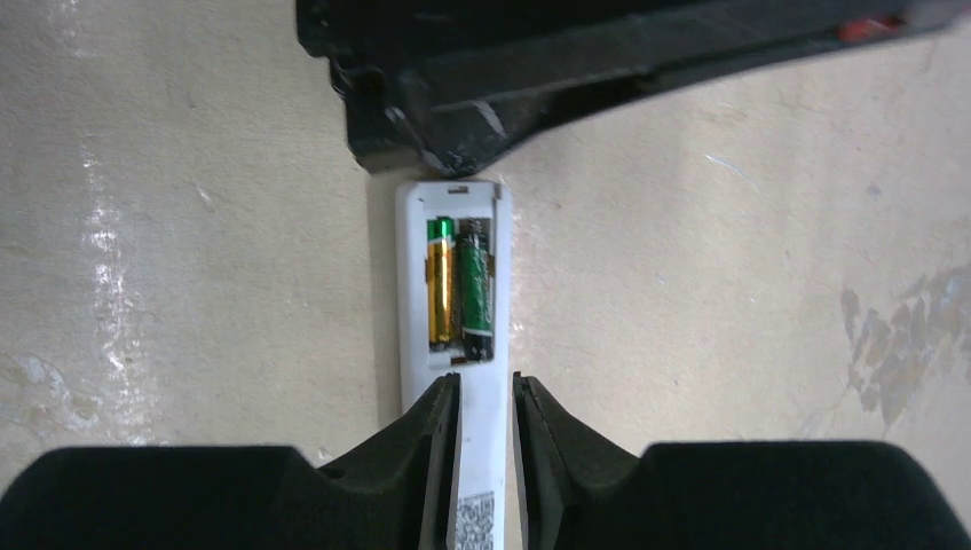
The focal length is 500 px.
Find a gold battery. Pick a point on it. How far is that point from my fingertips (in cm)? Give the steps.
Where the fingertips would meet: at (488, 370), depth ~ 14.8 cm
Gold battery: at (440, 268), depth ~ 15.9 cm
Ahead = object depth - fingertip depth = 15.9 - 14.8 = 1.1 cm
Right of the fingertips ~ -1.6 cm
Down from the fingertips ~ -3.0 cm
Total distance = sqrt(ahead**2 + right**2 + down**2) = sqrt(1.1**2 + (-1.6)**2 + (-3.0)**2) = 3.6 cm
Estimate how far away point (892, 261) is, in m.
0.274
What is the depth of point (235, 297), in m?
0.159
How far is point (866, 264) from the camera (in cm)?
26.6
